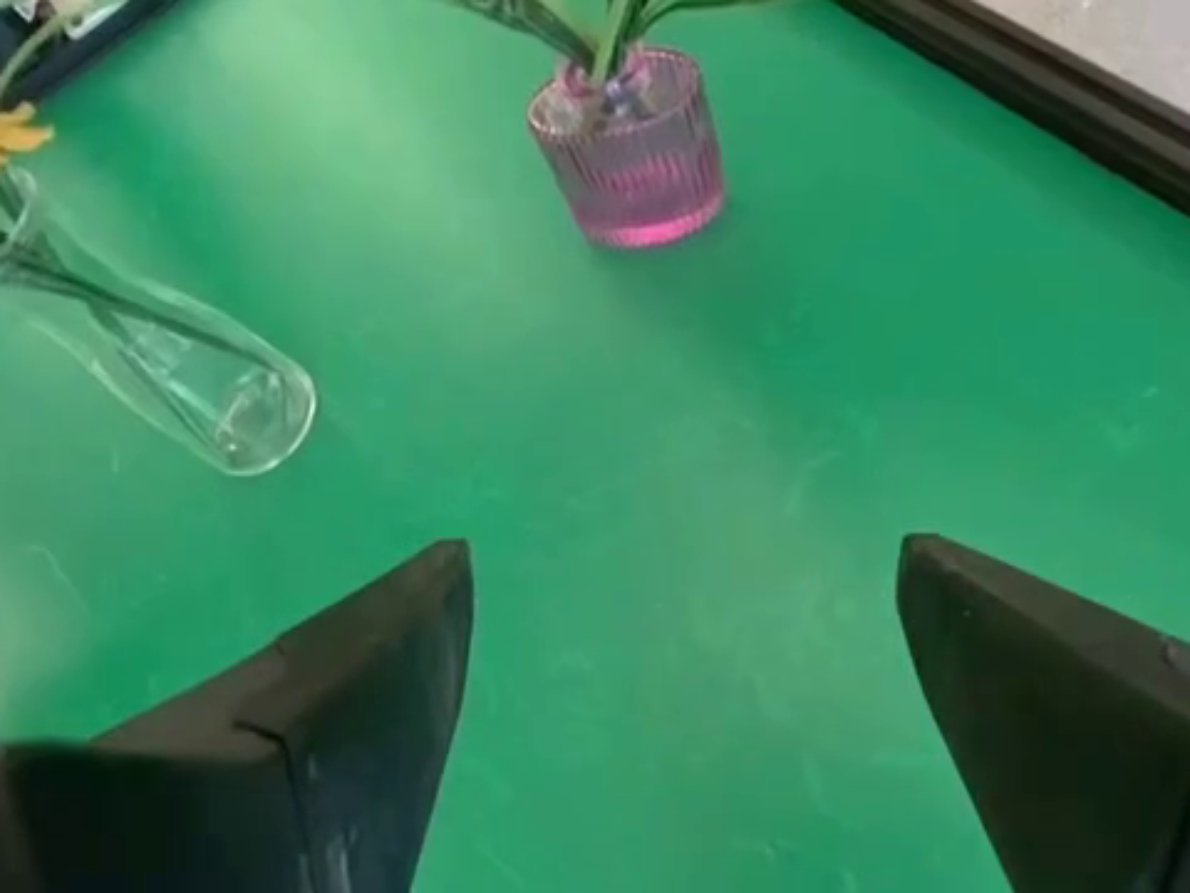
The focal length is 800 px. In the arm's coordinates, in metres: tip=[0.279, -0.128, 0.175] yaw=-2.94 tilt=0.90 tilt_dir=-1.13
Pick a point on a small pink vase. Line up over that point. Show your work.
Small pink vase: pixel (633, 150)
Spot straight below the gripper: (792, 746)
Offset right in the image ≈ -0.031 m
Offset up in the image ≈ 0.206 m
Image right, in the arm's axes = (cos(yaw), sin(yaw)) = (cos(-2.94), sin(-2.94)) = (-0.980, -0.200)
Image up, in the arm's axes = (-sin(yaw), cos(yaw)) = (0.200, -0.980)
Move = offset right × image right + offset up × image up = -0.031 × (-0.980, -0.200) + 0.206 × (0.200, -0.980) = (0.072, -0.196) m
Goal = tip + move = (0.279, -0.128) + (0.072, -0.196) = (0.351, -0.324) m
Distance to move = √(0.072² + (-0.196)²) = 0.209 m
Lined up already (within 0.02 m)? 0.209 ≥ 0.02, so no
